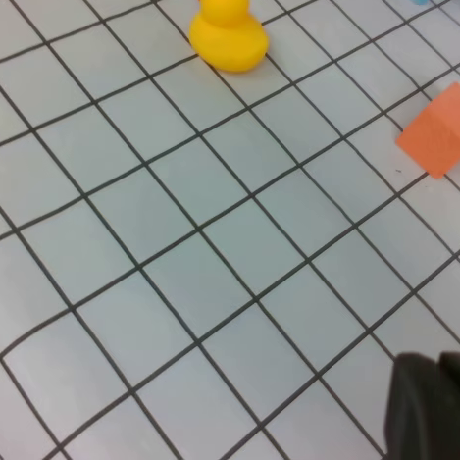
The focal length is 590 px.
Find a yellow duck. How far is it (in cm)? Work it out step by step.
Pixel: (230, 40)
Opposite edges: (189, 30), (263, 30)
Apparent size = 263 - 189 = 74 px
Real size ~ 4.5 cm
Depth = focal length * real size / apparent size = 590 * 4.5 / 74 = 35.9 cm
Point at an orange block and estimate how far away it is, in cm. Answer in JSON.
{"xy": [455, 122], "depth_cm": 35.0}
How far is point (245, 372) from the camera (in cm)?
28.8
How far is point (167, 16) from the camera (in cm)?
38.0
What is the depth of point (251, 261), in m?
0.317
